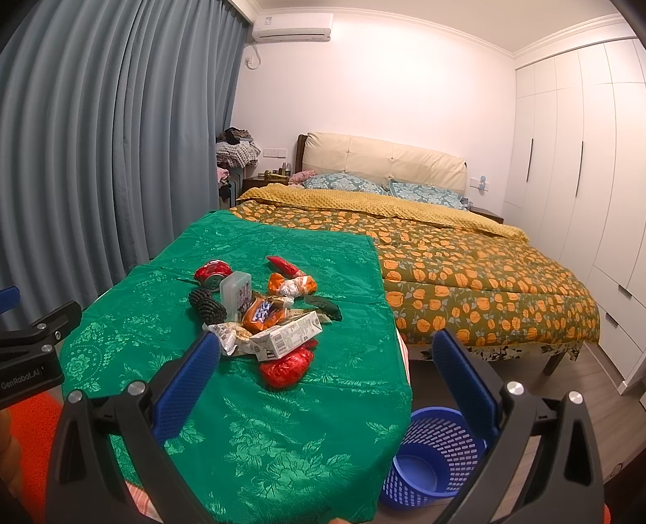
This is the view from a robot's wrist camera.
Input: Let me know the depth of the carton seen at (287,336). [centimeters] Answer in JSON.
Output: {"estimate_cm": 35.6}
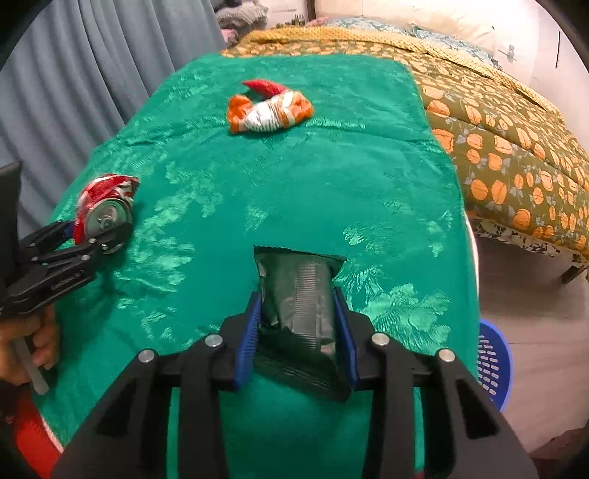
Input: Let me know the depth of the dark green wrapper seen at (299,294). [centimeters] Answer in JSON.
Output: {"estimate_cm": 10.2}
